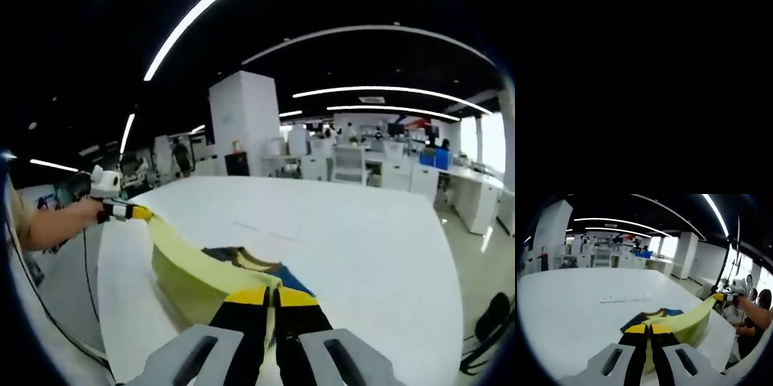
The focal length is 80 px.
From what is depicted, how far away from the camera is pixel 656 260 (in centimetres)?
271.1

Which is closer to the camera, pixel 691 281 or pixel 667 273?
pixel 667 273

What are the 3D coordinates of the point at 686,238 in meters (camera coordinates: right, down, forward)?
(1.907, -2.509, 3.488)

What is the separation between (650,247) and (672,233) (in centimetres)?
206.3

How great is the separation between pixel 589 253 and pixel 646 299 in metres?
2.072

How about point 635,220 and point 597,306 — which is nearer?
point 597,306

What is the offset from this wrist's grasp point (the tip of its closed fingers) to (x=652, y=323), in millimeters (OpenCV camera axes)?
(8, 5, 2)

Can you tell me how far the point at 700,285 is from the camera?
414.5 centimetres

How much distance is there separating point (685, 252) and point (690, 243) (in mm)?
605

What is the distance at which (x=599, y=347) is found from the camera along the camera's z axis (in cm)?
17.6

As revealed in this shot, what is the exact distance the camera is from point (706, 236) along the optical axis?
10.030 feet

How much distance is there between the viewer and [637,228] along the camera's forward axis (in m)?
5.275

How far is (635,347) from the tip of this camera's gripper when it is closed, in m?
0.065

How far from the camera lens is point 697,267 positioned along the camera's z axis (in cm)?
418.7

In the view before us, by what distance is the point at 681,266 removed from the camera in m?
3.658

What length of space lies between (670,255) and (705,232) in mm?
2766

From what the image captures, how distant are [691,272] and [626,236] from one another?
5405 millimetres

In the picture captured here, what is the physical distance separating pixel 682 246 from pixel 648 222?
242.1 cm

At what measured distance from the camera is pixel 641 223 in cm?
404.4

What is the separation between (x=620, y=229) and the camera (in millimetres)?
4982

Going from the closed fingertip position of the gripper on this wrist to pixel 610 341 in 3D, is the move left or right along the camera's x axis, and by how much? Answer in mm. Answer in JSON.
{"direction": "left", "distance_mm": 116}

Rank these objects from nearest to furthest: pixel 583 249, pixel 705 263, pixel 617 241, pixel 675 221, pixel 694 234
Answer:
pixel 583 249 → pixel 675 221 → pixel 694 234 → pixel 705 263 → pixel 617 241

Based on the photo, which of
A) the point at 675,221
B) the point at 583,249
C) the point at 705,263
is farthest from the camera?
the point at 705,263

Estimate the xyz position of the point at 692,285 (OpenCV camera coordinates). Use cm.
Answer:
(211.1, -14.5, 374.4)

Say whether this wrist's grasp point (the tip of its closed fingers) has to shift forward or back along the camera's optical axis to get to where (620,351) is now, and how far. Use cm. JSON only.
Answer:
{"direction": "back", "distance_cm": 7.0}

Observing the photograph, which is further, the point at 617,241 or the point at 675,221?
the point at 617,241

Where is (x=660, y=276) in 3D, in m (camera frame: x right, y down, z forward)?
(0.139, -0.133, 0.944)
